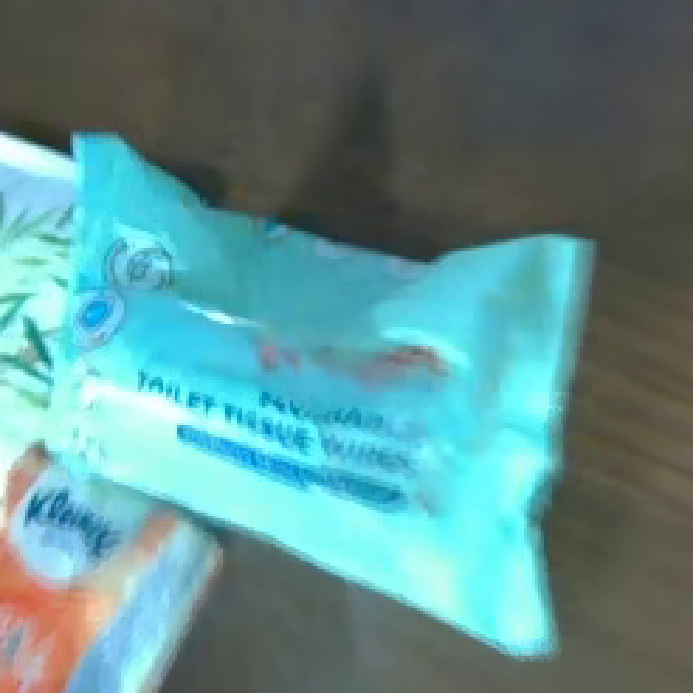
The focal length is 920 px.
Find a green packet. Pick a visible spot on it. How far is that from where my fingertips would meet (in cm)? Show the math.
Where the fingertips would meet: pixel (418, 645), depth ≈ 9.5 cm
Green packet: pixel (311, 381), depth ≈ 17.8 cm
Forward = object depth − fingertip depth = 17.8 − 9.5 = 8.3 cm
Right of the fingertips ≈ -2.1 cm
Down from the fingertips ≈ -2.1 cm
Total distance = √(forward² + right² + down²) = √(8.3² + (-2.1)² + (-2.1)²) = 8.8 cm
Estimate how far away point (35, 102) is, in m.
0.27
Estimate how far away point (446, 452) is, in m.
0.17
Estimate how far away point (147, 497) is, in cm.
21.3
